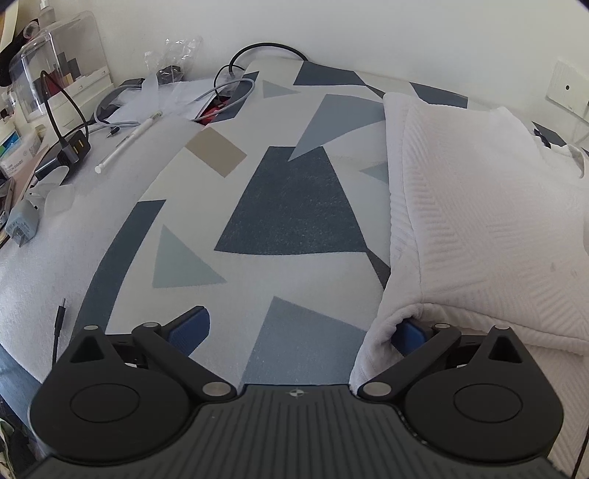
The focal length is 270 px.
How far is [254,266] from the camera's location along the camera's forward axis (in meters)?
0.192

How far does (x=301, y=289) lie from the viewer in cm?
17.7

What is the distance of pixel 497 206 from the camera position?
19.6cm

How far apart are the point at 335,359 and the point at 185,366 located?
100 mm

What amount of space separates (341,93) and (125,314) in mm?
366

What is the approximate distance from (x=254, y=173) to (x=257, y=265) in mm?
102

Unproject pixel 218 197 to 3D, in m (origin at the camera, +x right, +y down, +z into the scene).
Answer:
(-0.067, -0.040, 0.231)

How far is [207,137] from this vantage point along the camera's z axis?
28.6cm

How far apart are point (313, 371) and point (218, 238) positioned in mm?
120

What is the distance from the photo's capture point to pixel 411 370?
68 millimetres

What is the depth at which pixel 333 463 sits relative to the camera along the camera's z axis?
0.125 feet

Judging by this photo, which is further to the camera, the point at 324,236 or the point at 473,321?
the point at 324,236

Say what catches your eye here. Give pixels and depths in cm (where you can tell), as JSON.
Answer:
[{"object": "white pen", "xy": [127, 144], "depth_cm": 24.9}, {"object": "bed cover", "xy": [287, 206], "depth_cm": 22.3}, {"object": "clear box", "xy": [55, 74]}, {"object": "white textured sweater", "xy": [479, 206], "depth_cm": 19.3}, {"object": "black charger", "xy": [74, 149], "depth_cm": 22.1}]

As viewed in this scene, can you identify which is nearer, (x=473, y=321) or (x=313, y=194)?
(x=473, y=321)

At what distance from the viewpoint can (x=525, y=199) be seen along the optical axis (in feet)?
0.673

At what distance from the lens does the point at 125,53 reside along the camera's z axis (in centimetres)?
39.0

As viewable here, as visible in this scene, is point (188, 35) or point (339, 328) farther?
point (188, 35)

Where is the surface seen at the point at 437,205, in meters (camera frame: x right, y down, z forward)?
(0.108, -0.028, 0.186)
